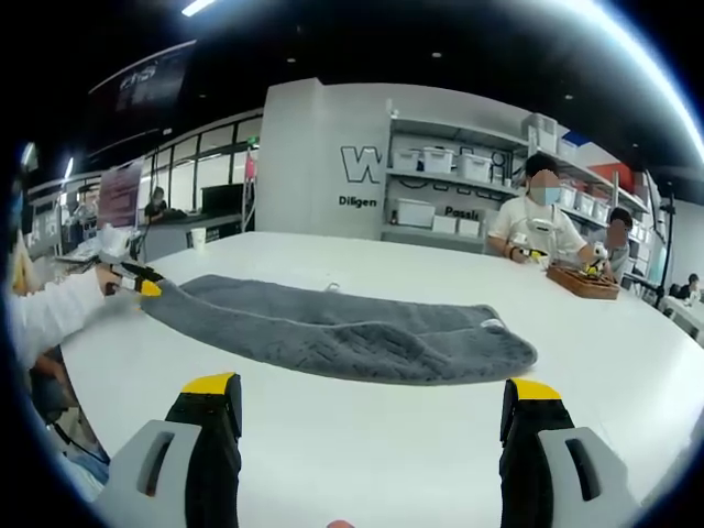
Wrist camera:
Tell me the distance from the viewpoint to the point at 211,124. Tell me briefly.

The depth of the point at 211,124 is 302.0 centimetres.

The point at 297,119 — depth? Use a full sentence.

The distance from the camera to the point at 297,119 is 240.1 centimetres.

Give me the depth of the point at 168,301. Use a full sentence.

The point at 168,301 has a depth from the camera of 35.5 centimetres.

Which one's nearer, the point at 444,436 or the point at 497,323? Use a full sentence.

Of the point at 444,436 and the point at 497,323, the camera is closer to the point at 444,436.

how far apart the point at 211,124 and the point at 497,323
Use a full sentence.

The direct distance between the point at 211,124 and the point at 497,323 works out to 504.0 centimetres.

Nearer to camera: the point at 374,262, or the point at 438,459? Use a full sentence.

Of the point at 374,262 and the point at 438,459, nearest the camera position is the point at 438,459.

Say how far the point at 297,119 is from the point at 444,436. Use a full sentence.

A straight line from the point at 297,119 to the point at 444,436 would be 321.4 centimetres long.

